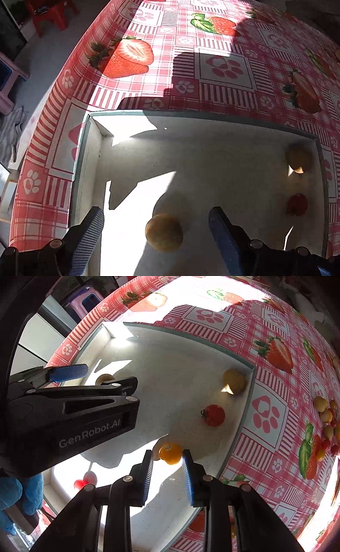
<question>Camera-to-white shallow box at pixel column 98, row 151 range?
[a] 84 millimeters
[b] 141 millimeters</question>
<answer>b</answer>
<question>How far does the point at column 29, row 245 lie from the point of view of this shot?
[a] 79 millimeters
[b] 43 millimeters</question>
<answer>a</answer>
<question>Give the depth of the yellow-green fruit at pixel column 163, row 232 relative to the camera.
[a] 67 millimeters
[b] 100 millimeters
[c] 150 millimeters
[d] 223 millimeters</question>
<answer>b</answer>
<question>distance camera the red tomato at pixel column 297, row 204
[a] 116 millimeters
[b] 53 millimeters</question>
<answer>a</answer>
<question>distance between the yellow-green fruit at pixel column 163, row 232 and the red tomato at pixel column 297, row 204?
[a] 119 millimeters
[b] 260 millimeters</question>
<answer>a</answer>
